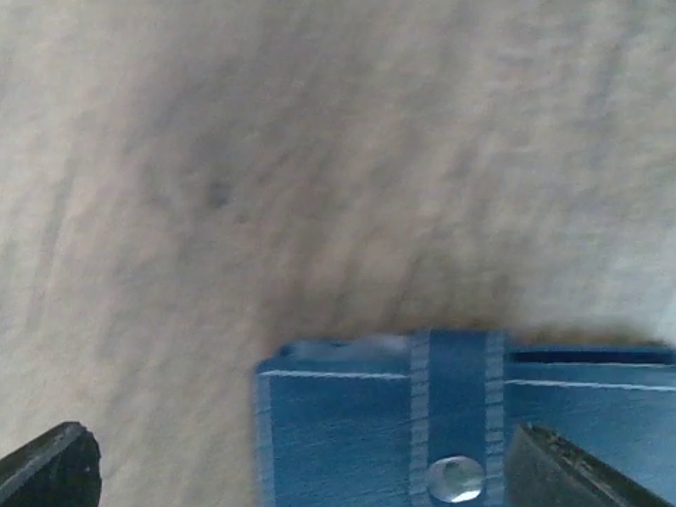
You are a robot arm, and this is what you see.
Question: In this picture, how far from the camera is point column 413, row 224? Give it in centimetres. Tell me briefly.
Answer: Looks like 14.9 centimeters.

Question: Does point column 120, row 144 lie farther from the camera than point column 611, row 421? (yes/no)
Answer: yes

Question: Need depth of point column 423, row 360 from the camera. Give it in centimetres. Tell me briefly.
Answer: Close to 12.9 centimeters.

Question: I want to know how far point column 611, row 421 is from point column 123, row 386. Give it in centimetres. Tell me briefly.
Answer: About 14.3 centimeters, straight-line.

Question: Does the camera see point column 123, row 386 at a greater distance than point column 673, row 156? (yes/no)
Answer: yes

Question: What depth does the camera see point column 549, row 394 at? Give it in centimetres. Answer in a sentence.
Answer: The camera is 12.5 centimeters from point column 549, row 394.

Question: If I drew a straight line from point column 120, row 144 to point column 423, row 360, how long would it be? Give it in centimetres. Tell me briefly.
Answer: Estimated: 11.8 centimeters.

